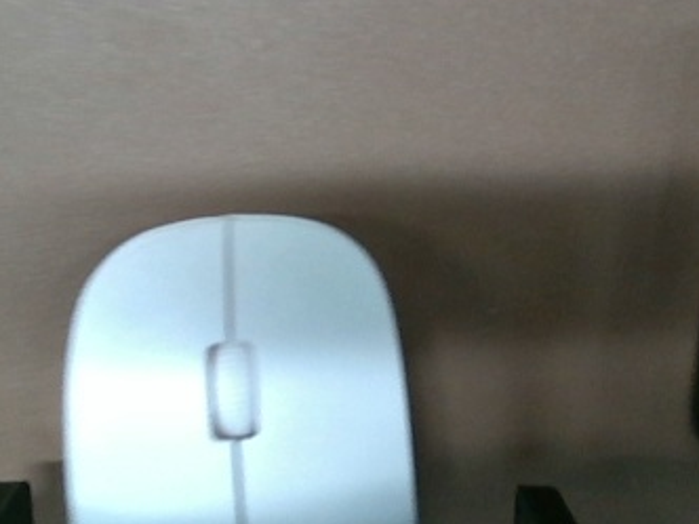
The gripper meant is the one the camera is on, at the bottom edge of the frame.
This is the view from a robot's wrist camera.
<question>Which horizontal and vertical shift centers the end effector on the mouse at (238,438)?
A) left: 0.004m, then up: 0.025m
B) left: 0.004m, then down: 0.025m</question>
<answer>A</answer>
